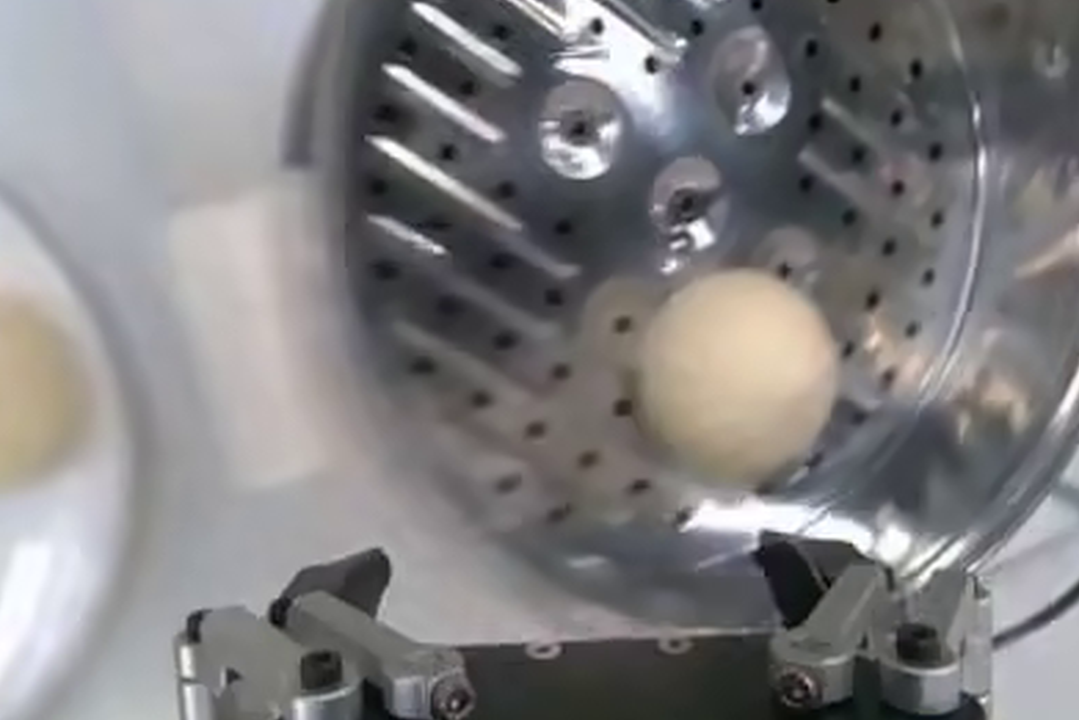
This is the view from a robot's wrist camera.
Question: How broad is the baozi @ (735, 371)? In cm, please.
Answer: 7.4 cm.

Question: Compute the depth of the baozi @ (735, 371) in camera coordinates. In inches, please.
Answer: 12.5 in.

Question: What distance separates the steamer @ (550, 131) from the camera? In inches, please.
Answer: 13.0 in.

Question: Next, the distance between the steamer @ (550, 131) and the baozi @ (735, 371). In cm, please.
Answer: 10.8 cm.

